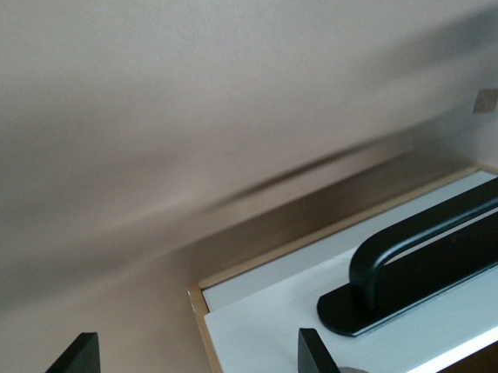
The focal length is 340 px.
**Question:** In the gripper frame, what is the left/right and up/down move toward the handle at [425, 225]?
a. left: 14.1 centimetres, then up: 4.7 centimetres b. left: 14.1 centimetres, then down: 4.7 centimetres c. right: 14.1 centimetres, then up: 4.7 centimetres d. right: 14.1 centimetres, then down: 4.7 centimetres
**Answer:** c

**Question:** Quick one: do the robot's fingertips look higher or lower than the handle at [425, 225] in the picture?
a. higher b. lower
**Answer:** b

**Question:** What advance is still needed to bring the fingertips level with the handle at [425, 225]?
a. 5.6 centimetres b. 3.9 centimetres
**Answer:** a

